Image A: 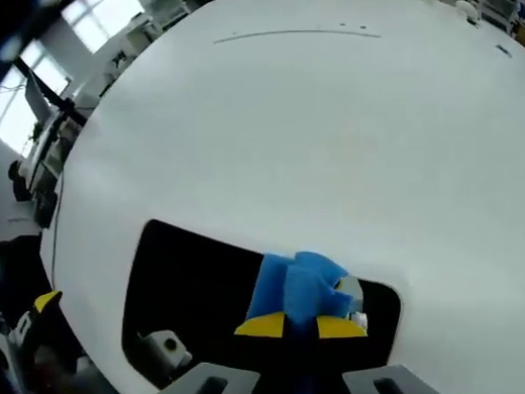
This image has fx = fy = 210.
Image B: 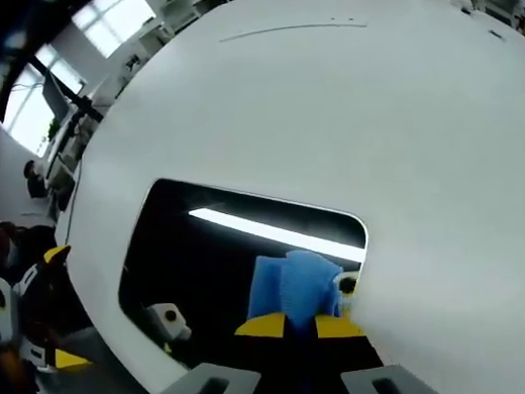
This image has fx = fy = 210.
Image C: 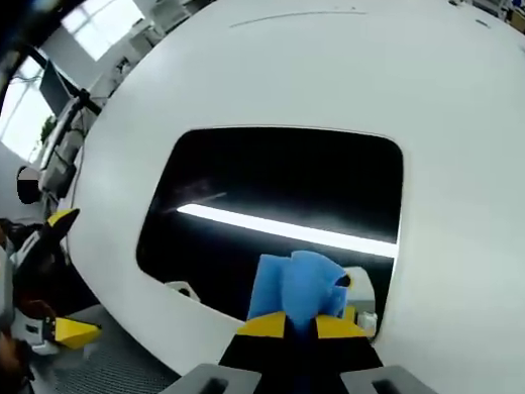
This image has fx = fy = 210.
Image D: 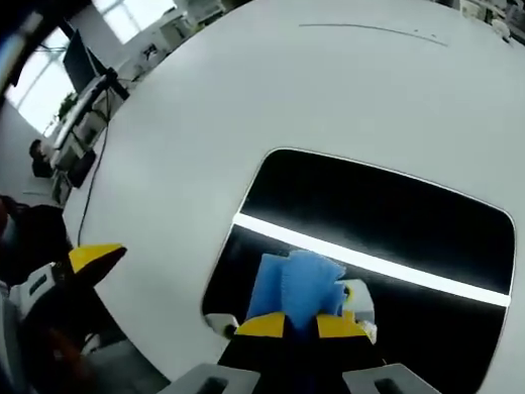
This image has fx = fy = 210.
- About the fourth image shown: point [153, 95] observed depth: 39.6 centimetres
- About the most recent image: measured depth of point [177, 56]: 50.6 centimetres
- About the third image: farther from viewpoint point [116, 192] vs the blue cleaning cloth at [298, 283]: point [116, 192]
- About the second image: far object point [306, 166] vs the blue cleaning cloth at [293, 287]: point [306, 166]
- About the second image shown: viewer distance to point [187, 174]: 21.6 centimetres
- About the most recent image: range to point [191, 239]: 18.3 centimetres
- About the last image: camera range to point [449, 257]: 9.9 centimetres
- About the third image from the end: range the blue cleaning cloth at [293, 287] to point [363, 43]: 31.4 centimetres
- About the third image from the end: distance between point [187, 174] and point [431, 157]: 23.1 centimetres
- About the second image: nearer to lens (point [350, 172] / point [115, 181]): point [350, 172]
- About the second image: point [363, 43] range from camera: 21.7 centimetres
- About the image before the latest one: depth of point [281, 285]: 11.0 centimetres
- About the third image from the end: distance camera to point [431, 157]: 13.0 centimetres
